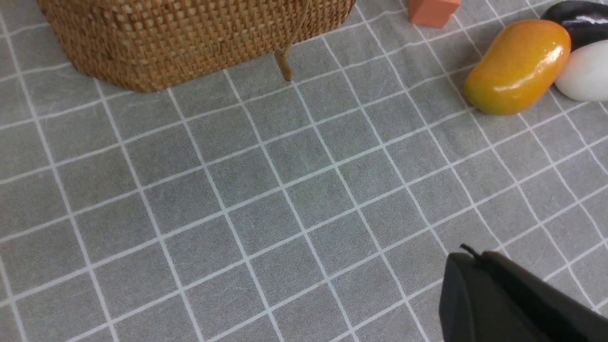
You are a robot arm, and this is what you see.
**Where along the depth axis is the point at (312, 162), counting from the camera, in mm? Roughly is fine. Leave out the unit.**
352

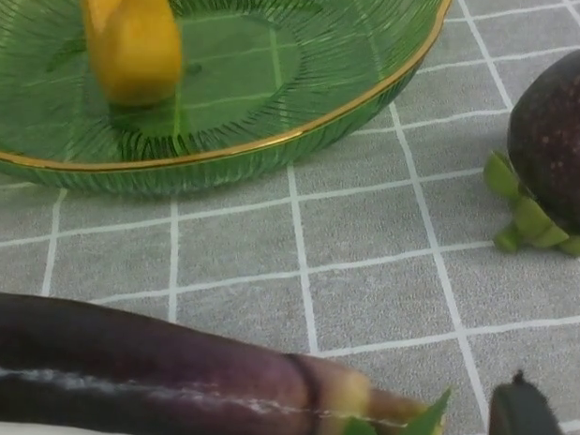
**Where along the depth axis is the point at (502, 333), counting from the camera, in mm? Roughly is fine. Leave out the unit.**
275

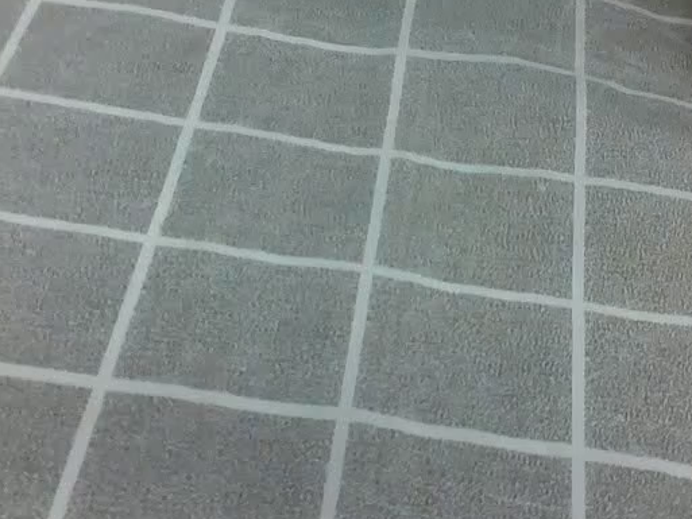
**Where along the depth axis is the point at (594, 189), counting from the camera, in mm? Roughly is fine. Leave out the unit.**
299

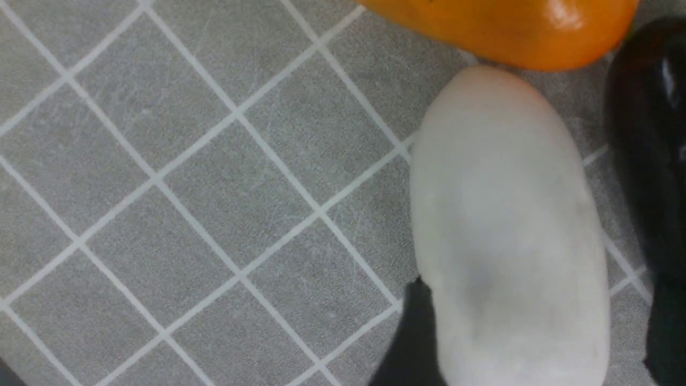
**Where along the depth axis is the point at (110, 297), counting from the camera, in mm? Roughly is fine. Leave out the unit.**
189

